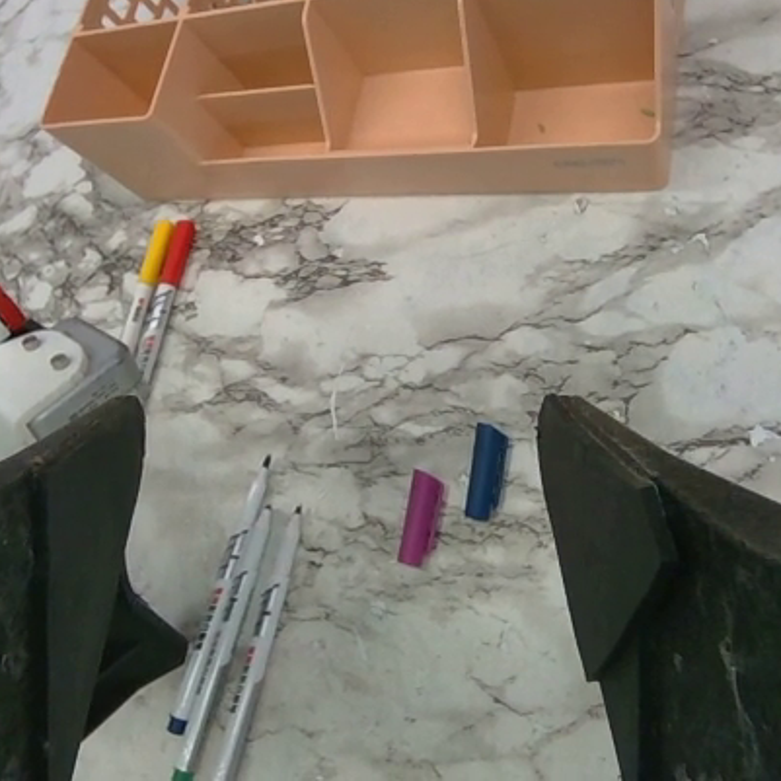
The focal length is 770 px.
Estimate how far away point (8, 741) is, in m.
0.092
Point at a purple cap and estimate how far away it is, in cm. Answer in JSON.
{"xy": [425, 499], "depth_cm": 34.2}
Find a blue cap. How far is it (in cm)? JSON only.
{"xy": [485, 480], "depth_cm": 33.4}
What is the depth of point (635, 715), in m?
0.097
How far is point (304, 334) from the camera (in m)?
0.411
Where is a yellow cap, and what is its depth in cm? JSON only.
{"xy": [158, 246], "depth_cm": 46.5}
